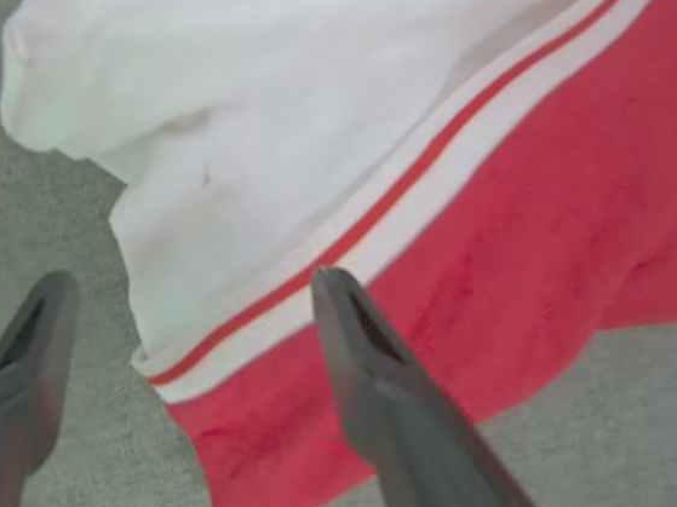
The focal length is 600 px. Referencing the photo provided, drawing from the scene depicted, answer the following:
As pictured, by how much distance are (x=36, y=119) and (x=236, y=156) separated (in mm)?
50

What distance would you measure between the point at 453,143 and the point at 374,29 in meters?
0.037

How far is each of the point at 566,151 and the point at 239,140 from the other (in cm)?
9.3

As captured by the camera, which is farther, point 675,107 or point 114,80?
point 675,107

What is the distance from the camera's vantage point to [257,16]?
0.138 meters

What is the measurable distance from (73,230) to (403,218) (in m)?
0.088

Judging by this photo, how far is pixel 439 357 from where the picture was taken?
180mm

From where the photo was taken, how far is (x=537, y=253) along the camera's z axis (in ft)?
0.603

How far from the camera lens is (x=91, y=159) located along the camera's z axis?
0.467ft

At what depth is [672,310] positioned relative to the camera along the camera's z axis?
0.648 feet

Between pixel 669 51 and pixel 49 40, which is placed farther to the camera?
pixel 669 51

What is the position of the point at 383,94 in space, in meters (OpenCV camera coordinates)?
(0.011, -0.042, 0.160)

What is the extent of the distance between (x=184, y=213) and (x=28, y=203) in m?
0.042

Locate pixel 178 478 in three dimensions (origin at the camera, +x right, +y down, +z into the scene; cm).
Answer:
(-4.4, 6.3, 16.5)

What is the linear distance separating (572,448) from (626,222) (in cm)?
6.8

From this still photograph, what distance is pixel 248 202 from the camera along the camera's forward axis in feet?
0.494

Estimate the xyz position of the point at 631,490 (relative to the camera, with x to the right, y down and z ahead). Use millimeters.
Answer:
(86, 71, 207)

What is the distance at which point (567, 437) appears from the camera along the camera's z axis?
0.643 ft

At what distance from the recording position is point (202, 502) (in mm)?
169

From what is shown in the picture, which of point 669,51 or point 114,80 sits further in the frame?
point 669,51

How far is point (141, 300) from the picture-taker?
0.151 metres
